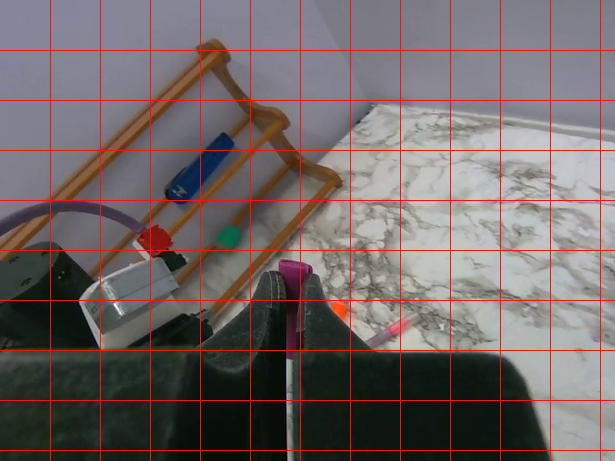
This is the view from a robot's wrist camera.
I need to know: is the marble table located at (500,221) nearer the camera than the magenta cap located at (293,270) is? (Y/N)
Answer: N.
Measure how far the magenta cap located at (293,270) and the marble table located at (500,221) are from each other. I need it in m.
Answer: 0.406 metres.
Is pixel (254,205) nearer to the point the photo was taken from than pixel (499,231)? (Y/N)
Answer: N.
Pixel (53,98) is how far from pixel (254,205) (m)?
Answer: 0.387 metres.
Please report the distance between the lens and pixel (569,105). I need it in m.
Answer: 0.482 metres.
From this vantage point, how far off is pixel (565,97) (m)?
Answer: 0.477 metres.
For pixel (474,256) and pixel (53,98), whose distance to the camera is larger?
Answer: Pixel (53,98).
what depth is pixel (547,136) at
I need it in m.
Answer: 0.506 metres.
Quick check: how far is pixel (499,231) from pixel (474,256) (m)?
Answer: 0.044 metres.
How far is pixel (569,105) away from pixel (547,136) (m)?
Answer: 0.045 metres.
